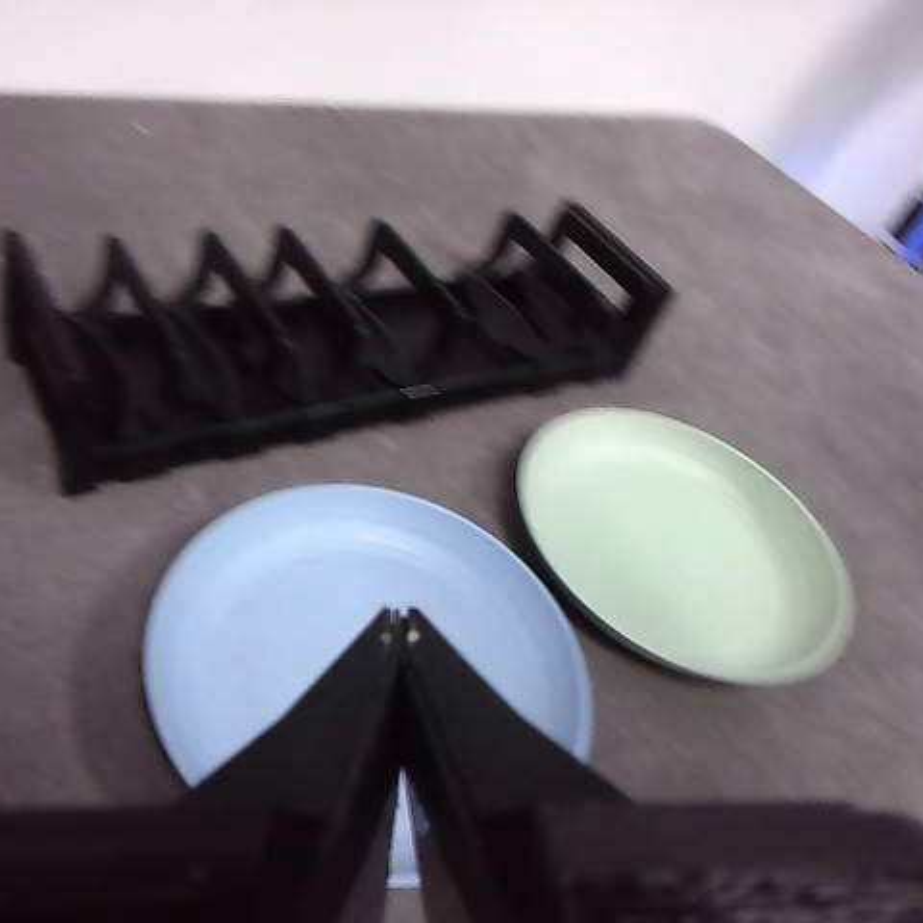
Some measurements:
side offset from the fingertips to the round pale green plate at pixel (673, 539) - 16.5 cm to the right.
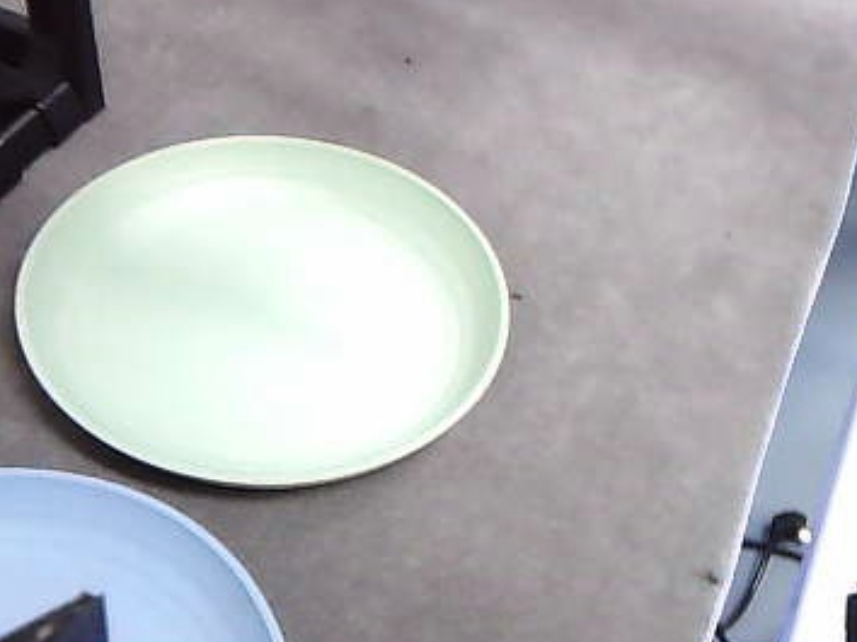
side offset from the fingertips to the round pale green plate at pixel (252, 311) - 9.8 cm to the left.
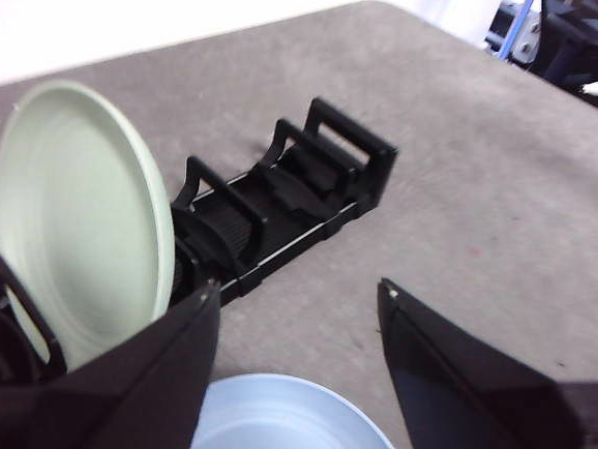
side offset from the fingertips to the blue plate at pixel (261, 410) - 2.7 cm to the left.
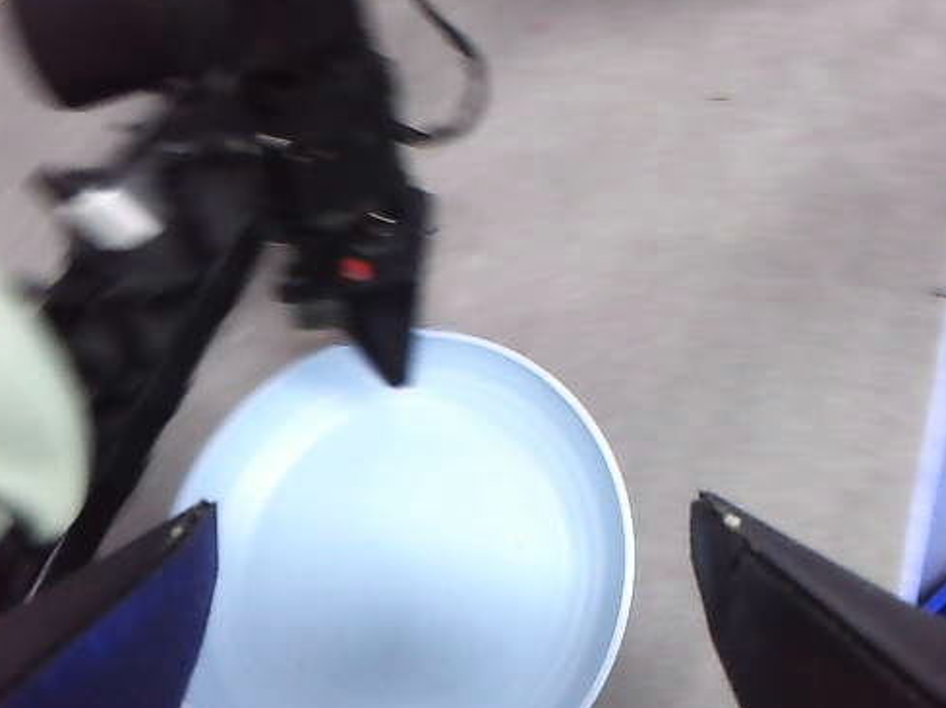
side offset from the fingertips to the blue plate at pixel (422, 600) - 1.4 cm to the left.
